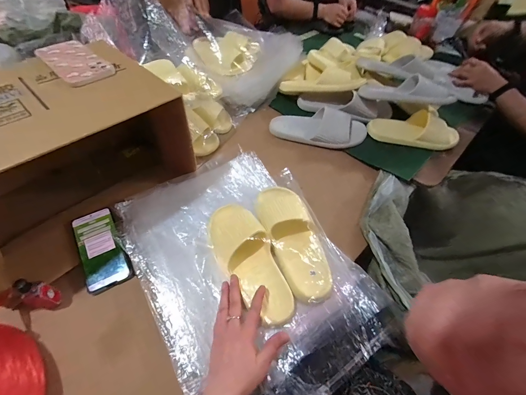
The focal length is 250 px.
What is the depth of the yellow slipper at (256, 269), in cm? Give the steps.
Edge pixels: (222, 207), (281, 325)
Actual span across the line of sight ≈ 24.8 cm
Span in the image = √((281 - 222)² + (325 - 207)²) = 132 px
Depth = focal length × actual span / span in the image = 250 × 24.8 / 132 = 47.0 cm
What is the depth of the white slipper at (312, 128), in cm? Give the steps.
Edge pixels: (272, 118), (366, 137)
Actual span across the line of sight ≈ 26.9 cm
Span in the image = √((366 - 272)² + (137 - 118)²) = 96 px
Depth = focal length × actual span / span in the image = 250 × 26.9 / 96 = 70.1 cm
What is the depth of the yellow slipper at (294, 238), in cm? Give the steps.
Edge pixels: (270, 187), (321, 301)
Actual span across the line of sight ≈ 24.1 cm
Span in the image = √((321 - 270)² + (301 - 187)²) = 125 px
Depth = focal length × actual span / span in the image = 250 × 24.1 / 125 = 48.2 cm
